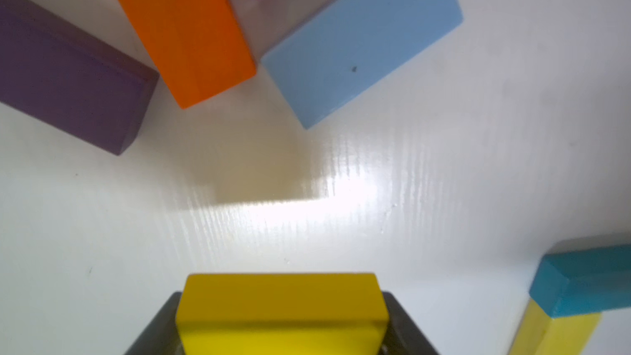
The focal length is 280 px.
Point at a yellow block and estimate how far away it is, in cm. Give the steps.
Position in the image: (293, 322)
Edge pixels: (176, 323), (387, 322)
Apparent span = √((387 - 176)² + (323 - 322)²) = 211 px
Real span ≈ 5.8 cm
Distance = focal length · real span / apparent span = 280 · 5.8 / 211 = 7.7 cm
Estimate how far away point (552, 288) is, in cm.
14.9
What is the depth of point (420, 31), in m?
0.09
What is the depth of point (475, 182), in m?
0.13
